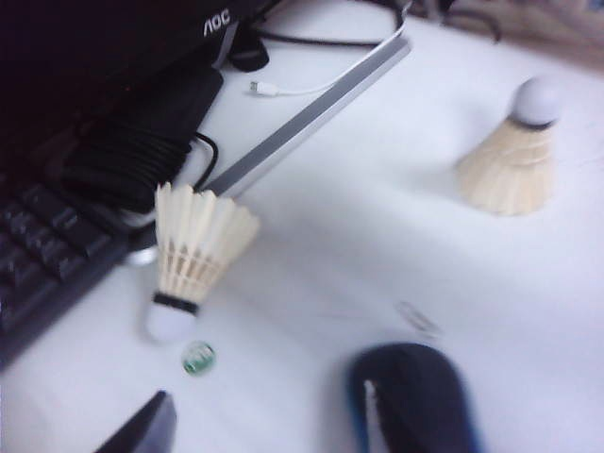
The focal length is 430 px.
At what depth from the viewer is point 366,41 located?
42.0 cm

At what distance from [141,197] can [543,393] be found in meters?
0.269

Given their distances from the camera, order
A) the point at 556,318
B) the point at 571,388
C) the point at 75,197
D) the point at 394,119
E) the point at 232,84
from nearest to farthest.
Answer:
the point at 571,388, the point at 556,318, the point at 75,197, the point at 394,119, the point at 232,84

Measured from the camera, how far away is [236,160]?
1.102 ft

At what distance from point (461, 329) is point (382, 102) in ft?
0.686

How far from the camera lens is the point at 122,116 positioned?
32.5 cm

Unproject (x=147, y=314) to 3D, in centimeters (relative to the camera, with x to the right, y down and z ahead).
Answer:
(-10.0, 5.4, 26.6)

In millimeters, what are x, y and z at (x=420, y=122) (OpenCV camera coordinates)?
(90, -86, 351)

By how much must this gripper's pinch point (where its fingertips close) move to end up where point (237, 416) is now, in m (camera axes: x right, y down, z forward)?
(-0.029, 0.062, 0.132)

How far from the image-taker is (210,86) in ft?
1.202

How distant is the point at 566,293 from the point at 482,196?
0.253 ft

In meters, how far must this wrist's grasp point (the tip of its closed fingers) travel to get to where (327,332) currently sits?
0.159

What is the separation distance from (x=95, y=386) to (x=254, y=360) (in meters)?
0.090

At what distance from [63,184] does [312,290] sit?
0.616ft

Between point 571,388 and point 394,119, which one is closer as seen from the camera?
point 571,388

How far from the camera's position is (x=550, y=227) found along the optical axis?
0.925 feet

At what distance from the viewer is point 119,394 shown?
238mm

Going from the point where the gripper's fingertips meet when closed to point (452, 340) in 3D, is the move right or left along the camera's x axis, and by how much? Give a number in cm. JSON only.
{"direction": "right", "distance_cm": 9.0}

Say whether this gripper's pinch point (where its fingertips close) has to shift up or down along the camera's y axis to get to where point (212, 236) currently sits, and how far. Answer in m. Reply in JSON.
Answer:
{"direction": "up", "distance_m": 0.033}

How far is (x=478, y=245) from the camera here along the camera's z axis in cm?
27.8

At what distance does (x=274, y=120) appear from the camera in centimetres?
36.3

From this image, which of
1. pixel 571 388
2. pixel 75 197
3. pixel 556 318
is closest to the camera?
pixel 571 388

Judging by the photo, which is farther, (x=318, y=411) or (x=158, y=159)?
(x=158, y=159)

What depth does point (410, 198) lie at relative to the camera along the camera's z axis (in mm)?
305

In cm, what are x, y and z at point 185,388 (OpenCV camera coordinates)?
(-6.9, 8.9, 23.8)

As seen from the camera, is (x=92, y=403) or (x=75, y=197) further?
(x=75, y=197)

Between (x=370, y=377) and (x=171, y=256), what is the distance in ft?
0.416
